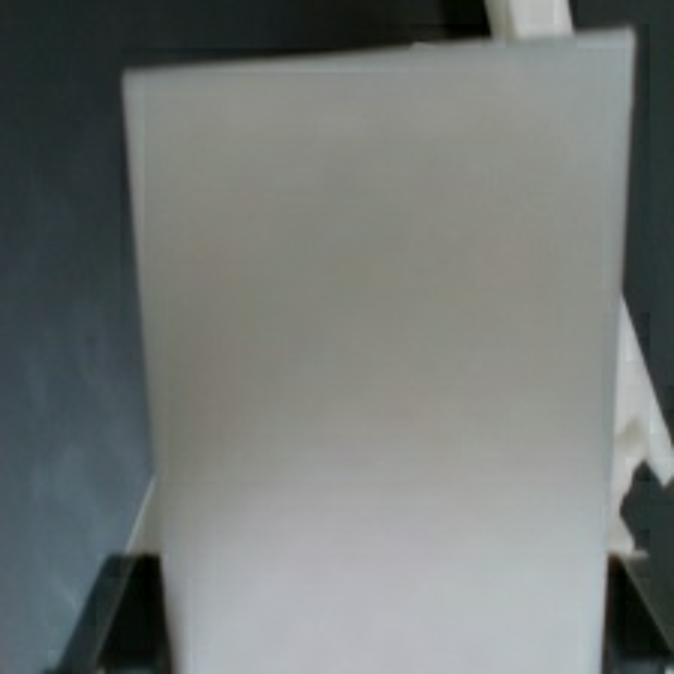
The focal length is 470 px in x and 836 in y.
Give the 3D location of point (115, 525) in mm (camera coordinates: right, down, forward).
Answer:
(-119, 57, 252)

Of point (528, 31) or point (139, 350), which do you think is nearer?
point (528, 31)

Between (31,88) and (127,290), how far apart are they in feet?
0.21

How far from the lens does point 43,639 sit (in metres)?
0.26

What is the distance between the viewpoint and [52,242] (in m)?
0.22

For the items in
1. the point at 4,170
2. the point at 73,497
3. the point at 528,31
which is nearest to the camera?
the point at 528,31

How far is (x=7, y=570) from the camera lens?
25.5cm

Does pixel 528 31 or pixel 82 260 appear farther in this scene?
pixel 82 260

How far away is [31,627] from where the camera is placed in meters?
0.26

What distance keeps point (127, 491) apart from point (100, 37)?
12.6cm

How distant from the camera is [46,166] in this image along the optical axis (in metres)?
0.22

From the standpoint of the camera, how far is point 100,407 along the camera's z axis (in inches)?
9.42

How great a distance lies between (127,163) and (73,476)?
0.324 ft

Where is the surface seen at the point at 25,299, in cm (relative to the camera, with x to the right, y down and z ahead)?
(-15.1, -0.9, 22.8)

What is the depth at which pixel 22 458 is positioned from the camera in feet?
0.80

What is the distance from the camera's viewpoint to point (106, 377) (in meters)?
0.24

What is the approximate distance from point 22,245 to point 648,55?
0.29 m

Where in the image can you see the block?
(362, 332)
